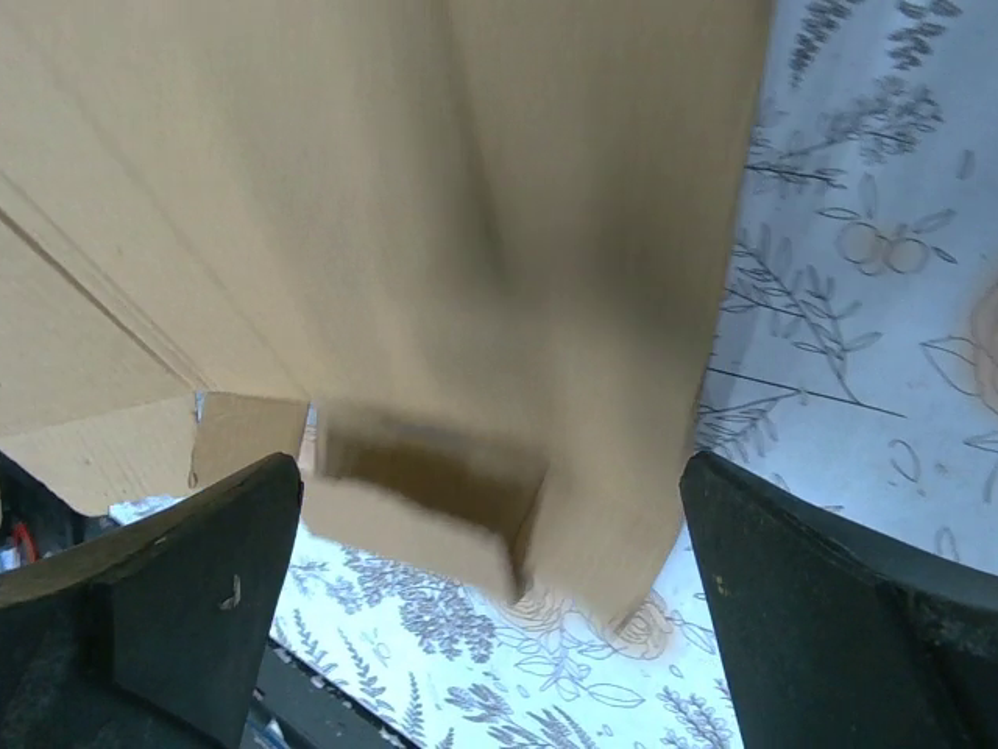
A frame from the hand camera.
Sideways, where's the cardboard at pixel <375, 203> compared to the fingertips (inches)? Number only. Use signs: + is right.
-1.1
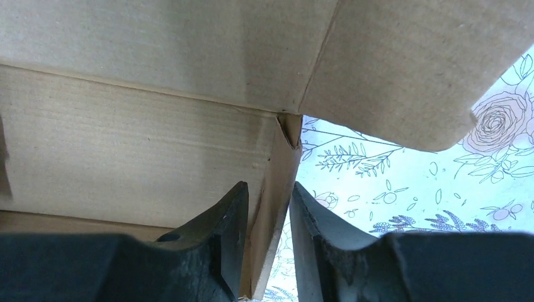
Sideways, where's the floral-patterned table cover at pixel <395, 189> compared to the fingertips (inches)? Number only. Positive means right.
+3.4
